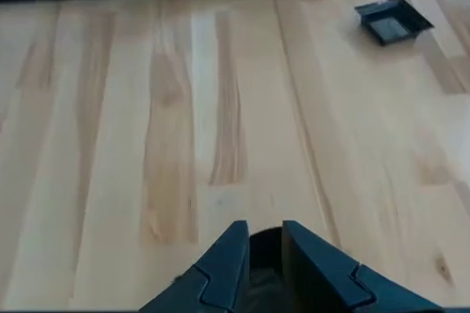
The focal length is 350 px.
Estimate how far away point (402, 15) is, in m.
0.381
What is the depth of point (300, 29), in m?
0.389
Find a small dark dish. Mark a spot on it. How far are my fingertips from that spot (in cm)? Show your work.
Where the fingertips would meet: at (273, 239), depth: about 10.9 cm
Small dark dish: at (393, 20), depth: about 37.9 cm
Forward = object depth - fingertip depth = 37.9 - 10.9 = 27.0 cm
Right of the fingertips: about 15.7 cm
Down from the fingertips: about -19.2 cm
Straight-line distance = sqrt(forward^2 + right^2 + down^2) = sqrt(27.0^2 + 15.7^2 + (-19.2)^2) = 36.7 cm
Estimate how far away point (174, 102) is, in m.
0.333
